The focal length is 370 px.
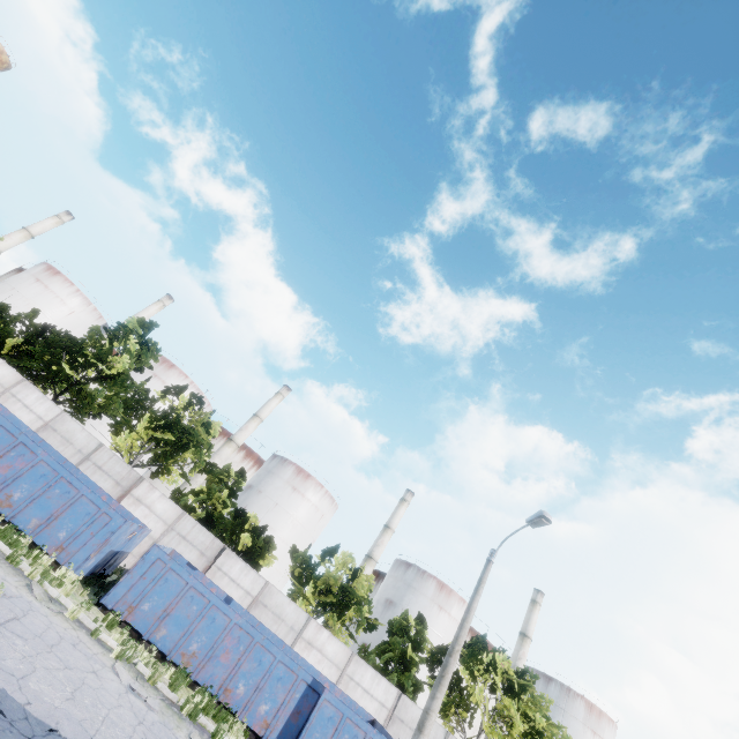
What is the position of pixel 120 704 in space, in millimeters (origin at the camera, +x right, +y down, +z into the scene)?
(-5493, 7404, 8156)

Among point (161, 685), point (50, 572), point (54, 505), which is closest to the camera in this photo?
point (161, 685)

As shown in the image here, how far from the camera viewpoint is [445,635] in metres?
48.0

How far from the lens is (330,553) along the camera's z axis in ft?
81.0

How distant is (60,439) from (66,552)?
9.86 metres

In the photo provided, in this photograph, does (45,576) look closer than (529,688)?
Yes

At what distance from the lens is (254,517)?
79.9ft

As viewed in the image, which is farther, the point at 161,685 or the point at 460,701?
the point at 460,701

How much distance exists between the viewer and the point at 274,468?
5256 centimetres

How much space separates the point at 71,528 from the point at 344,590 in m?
16.0

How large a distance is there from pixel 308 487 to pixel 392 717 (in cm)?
3389

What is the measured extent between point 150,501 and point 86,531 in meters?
7.28

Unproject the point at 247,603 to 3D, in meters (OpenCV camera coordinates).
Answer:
(-6.20, 11.89, 18.80)

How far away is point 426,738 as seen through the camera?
419 inches

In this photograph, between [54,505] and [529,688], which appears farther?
[529,688]

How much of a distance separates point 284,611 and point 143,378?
43.1 m

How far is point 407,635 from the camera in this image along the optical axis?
2506 cm

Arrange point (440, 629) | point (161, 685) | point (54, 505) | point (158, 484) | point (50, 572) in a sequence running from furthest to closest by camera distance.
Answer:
point (158, 484) > point (440, 629) > point (54, 505) > point (50, 572) > point (161, 685)

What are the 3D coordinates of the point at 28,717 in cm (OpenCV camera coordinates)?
(-546, 557, 591)

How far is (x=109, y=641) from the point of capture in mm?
10312

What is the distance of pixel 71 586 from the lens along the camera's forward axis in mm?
11156

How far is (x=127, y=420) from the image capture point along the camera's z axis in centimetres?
2341

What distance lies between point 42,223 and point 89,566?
2601 inches
